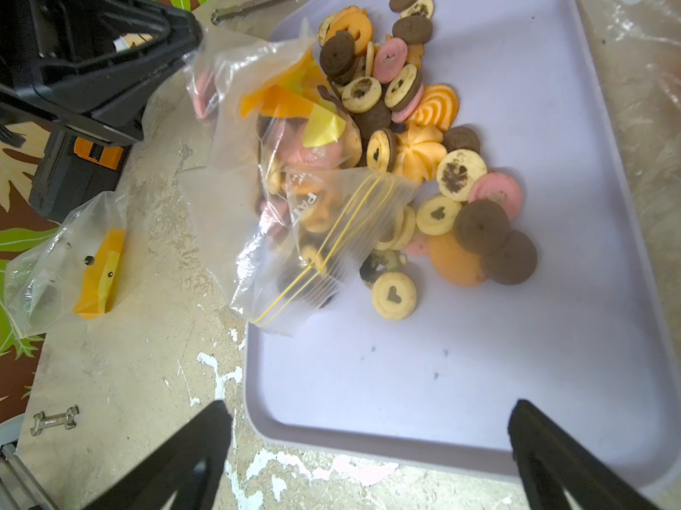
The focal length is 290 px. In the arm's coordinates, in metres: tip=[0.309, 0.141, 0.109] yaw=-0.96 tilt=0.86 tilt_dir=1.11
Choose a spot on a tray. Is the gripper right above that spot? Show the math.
Tray: pixel (408, 390)
Going straight down, the gripper lands at: (444, 381)
Error right in the picture ≈ -0.024 m
Error up in the picture ≈ -0.006 m
Picture right, in the arm's axes = (cos(yaw), sin(yaw)) = (cos(-0.96), sin(-0.96)) = (0.574, -0.819)
Picture up, in the arm's axes = (-sin(yaw), cos(yaw)) = (0.819, 0.574)
Move = error right * picture right + error up * picture up = -0.024 * (0.574, -0.819) + (-0.006) * (0.819, 0.574) = (-0.019, 0.016) m
New position = tip + move = (0.309, 0.141) + (-0.019, 0.016) = (0.290, 0.157) m
Distance to move = sqrt((-0.019)^2 + 0.016^2) = 0.025 m
Lined up (within 0.02 m)? 0.025 >= 0.02, so no
